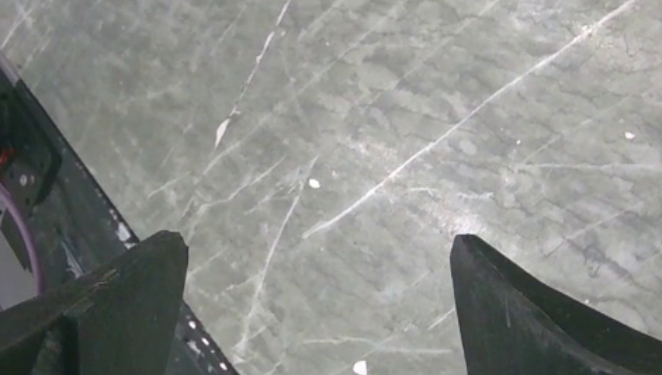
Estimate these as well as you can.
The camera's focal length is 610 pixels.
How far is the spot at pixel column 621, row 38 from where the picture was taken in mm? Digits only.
257

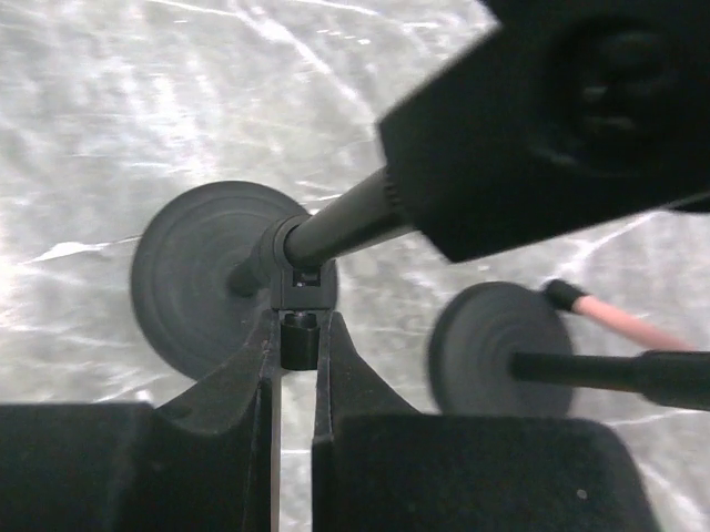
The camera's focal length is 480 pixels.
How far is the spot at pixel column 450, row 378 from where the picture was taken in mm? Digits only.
302

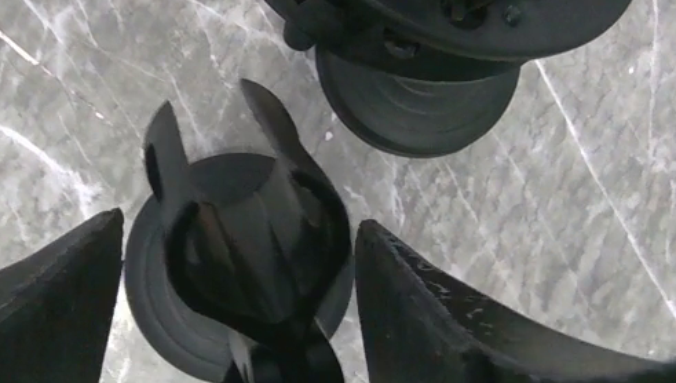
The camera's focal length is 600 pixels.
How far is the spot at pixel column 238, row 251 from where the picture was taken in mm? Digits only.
115

